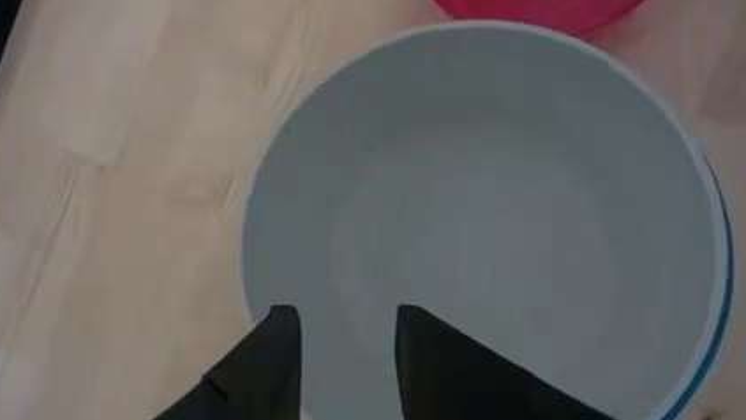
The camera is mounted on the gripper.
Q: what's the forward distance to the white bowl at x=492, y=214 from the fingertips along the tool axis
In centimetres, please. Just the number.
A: 14.1
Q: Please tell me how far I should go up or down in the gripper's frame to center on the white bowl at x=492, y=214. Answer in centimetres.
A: 2.1 down
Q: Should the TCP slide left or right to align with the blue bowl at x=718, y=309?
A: right
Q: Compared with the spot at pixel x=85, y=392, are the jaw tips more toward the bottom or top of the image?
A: top
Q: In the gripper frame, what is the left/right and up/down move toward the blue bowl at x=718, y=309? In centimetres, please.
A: 11.6 right / 2.5 down
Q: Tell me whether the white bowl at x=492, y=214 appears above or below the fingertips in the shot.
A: above
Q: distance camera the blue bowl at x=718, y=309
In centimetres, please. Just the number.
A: 17.2
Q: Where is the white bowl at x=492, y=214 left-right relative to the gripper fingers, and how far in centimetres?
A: 7.2 right
